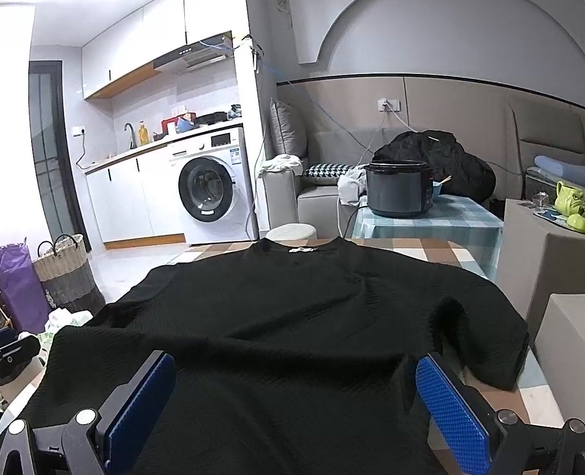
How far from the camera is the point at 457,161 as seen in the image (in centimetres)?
147.6

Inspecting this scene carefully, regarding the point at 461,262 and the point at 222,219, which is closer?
the point at 461,262

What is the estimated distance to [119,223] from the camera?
8.258 ft

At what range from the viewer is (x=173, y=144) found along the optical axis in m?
2.050

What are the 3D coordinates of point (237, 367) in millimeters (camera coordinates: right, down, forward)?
(-57, 132, 270)

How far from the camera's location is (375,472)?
0.149 m

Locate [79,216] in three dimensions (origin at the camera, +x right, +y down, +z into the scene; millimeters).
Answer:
(-2210, -304, 2408)

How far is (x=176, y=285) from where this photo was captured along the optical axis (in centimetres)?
50.9

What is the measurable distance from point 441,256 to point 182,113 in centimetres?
282.0

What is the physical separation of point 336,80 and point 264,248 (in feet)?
7.187

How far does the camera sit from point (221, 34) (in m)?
1.860

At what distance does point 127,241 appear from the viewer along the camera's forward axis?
256.1 centimetres

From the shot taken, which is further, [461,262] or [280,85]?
[280,85]

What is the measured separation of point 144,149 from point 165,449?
254.3 cm

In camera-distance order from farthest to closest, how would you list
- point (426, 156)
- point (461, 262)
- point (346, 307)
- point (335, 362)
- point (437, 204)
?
point (426, 156) → point (437, 204) → point (461, 262) → point (346, 307) → point (335, 362)

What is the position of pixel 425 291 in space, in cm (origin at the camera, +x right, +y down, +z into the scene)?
(18.1, 7.0, 35.8)

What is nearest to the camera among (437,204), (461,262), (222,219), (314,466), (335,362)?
(314,466)

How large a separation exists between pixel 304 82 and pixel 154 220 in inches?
70.60

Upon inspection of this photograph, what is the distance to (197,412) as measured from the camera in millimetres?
218

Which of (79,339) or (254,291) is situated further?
(254,291)

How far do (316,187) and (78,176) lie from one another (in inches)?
96.40

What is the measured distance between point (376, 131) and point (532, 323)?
2.051 meters

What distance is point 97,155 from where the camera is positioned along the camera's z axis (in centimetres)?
258.2
